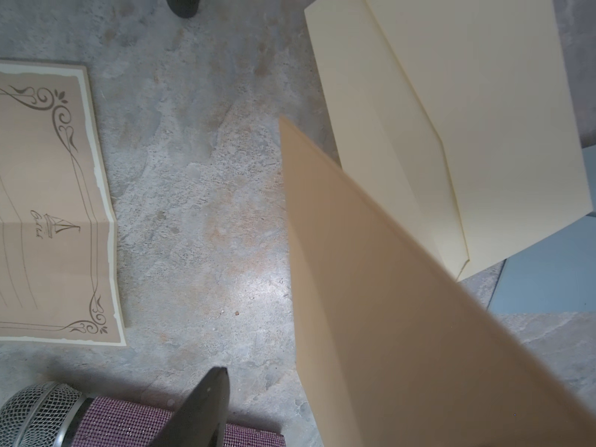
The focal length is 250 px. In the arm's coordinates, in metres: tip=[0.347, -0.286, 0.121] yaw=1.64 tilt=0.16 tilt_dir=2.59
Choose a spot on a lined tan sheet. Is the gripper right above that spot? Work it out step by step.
Lined tan sheet: at (27, 201)
Going straight down, the gripper lands at: (277, 256)
Error right in the picture ≈ -0.164 m
Error up in the picture ≈ 0.046 m
Picture right, in the arm's axes = (cos(yaw), sin(yaw)) = (cos(1.64), sin(1.64)) = (-0.069, 0.998)
Picture up, in the arm's axes = (-sin(yaw), cos(yaw)) = (-0.998, -0.069)
Move = error right * picture right + error up * picture up = -0.164 * (-0.069, 0.998) + 0.046 * (-0.998, -0.069) = (-0.035, -0.167) m
New position = tip + move = (0.347, -0.286) + (-0.035, -0.167) = (0.312, -0.453) m
Distance to move = sqrt((-0.035)^2 + (-0.167)^2) = 0.171 m
Lined up (within 0.02 m)? 0.171 >= 0.02, so no
